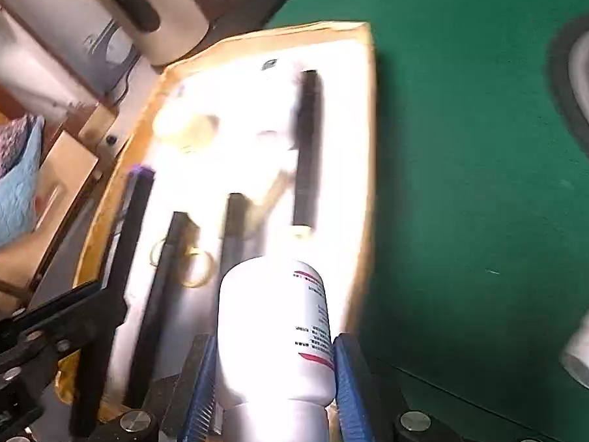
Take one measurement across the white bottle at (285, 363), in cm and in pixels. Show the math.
Actual size ≈ 2.9 cm
Endpoints: (219, 363), (333, 363)
Size in the image = 333 - 219 = 114 px
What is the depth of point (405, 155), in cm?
22.1
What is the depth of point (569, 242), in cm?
16.2
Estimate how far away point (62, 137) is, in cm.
126.2
